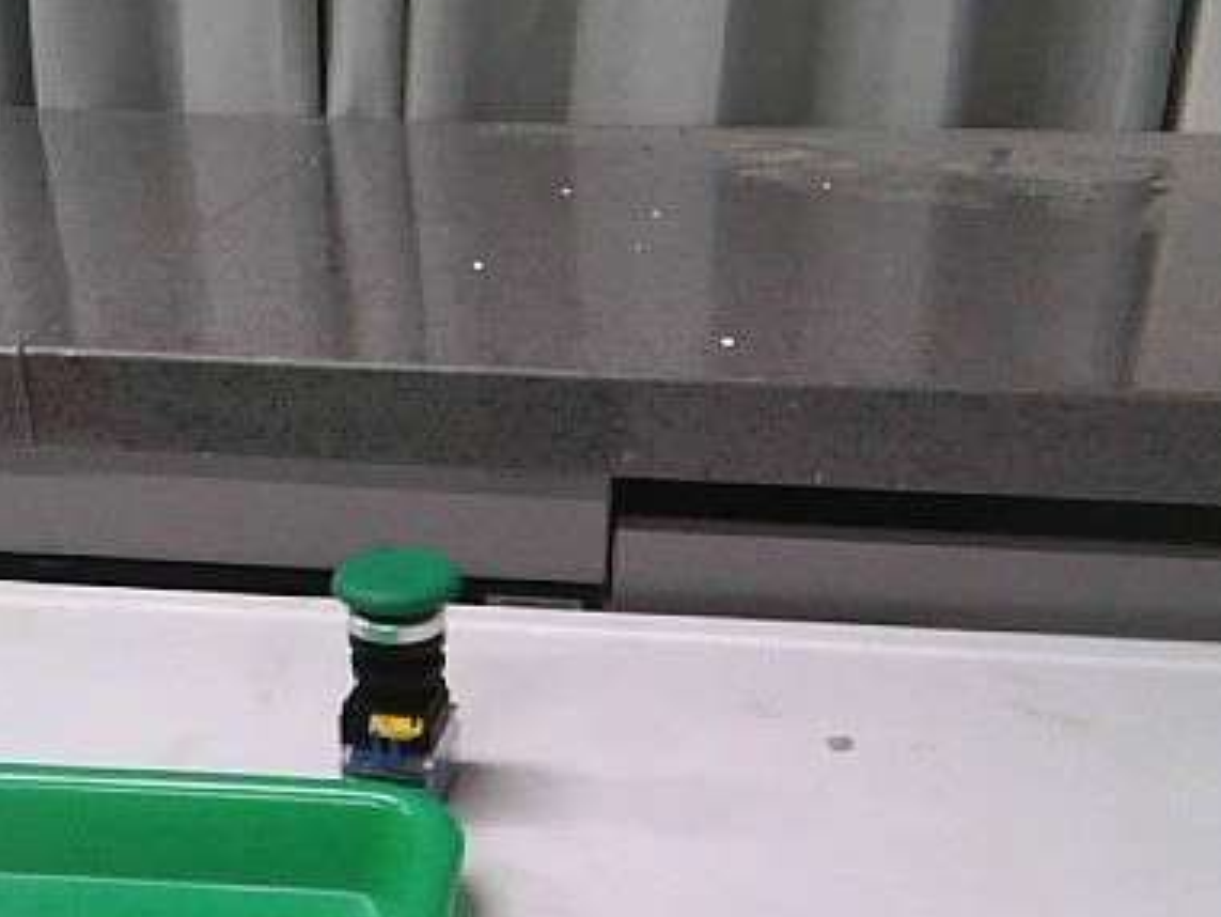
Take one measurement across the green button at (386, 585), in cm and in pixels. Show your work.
True size: about 3.6 cm
Edge pixels: (334, 585), (459, 585)
Size in pixels = 459 - 334 = 125 px
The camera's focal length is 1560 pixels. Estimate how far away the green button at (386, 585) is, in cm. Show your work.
Depth = focal length * true size / size in pixels = 1560 * 3.6 / 125 = 44.9 cm
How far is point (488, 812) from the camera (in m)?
0.481
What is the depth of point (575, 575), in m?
0.607
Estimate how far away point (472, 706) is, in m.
0.541
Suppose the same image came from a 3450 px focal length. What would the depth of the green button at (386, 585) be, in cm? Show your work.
Depth = focal length * true size / size in pixels = 3450 * 3.6 / 125 = 99.4 cm
